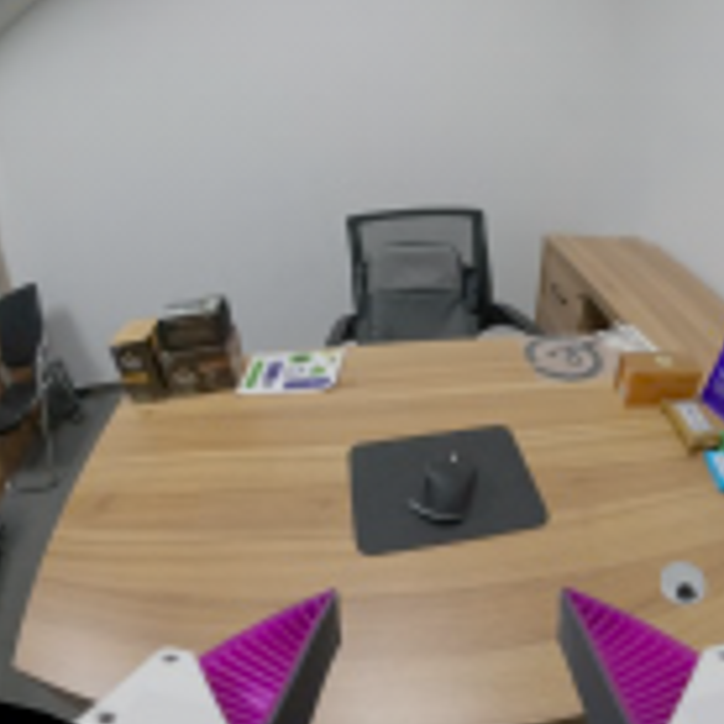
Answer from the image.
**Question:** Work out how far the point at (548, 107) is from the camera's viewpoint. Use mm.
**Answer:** About 1594 millimeters

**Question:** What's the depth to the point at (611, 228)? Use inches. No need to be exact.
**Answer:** About 72 inches

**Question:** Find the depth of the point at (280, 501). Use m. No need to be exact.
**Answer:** About 0.63 meters

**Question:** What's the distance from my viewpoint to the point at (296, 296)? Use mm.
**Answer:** About 2110 millimeters

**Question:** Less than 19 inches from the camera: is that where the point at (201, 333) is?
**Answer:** No

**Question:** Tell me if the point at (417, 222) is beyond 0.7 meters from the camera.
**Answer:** Yes

